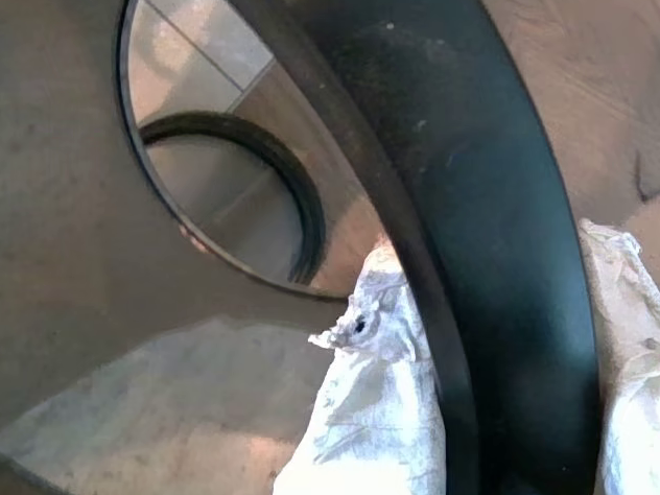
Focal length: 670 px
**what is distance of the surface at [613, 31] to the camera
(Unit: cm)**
62.7

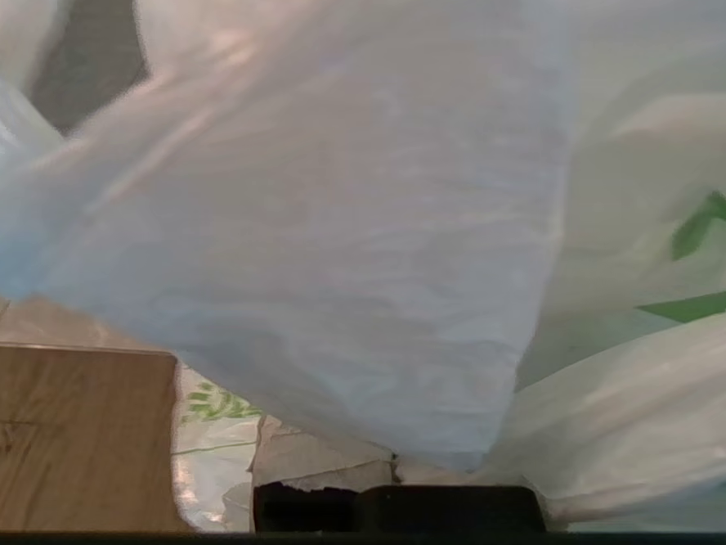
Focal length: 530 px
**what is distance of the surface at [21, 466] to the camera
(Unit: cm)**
69.5

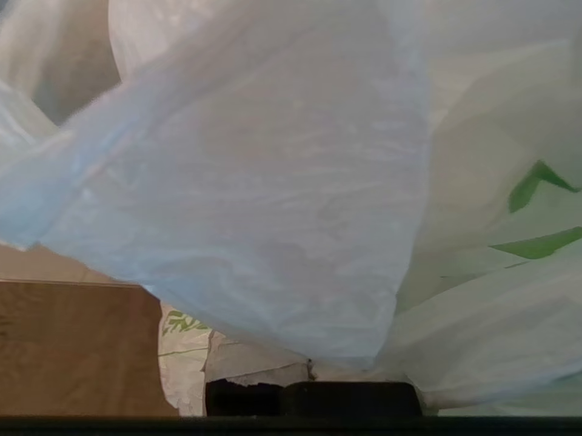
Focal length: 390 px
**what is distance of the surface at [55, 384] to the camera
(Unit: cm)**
67.7

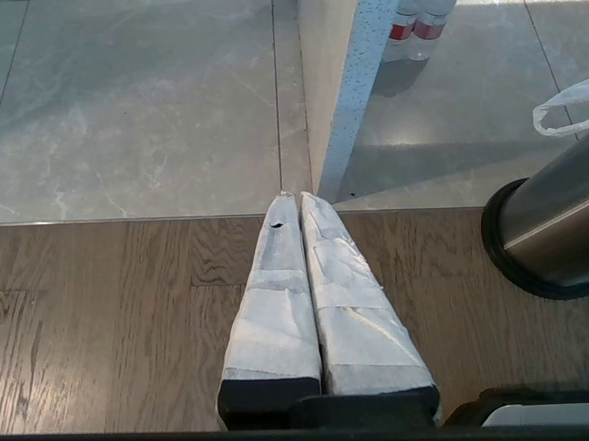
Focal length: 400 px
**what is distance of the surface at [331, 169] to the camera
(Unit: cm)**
65.5

